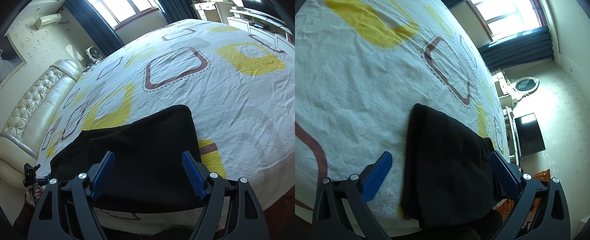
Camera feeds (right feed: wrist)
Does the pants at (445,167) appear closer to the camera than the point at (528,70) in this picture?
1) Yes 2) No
1)

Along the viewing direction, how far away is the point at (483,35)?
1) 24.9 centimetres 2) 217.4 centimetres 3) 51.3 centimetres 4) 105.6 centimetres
2)

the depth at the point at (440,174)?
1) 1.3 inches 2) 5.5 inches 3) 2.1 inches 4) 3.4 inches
2)

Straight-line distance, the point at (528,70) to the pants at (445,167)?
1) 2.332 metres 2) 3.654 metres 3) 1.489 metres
2)

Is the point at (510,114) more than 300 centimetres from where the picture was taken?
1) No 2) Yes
1)

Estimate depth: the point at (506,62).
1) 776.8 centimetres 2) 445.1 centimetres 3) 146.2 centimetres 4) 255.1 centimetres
4)

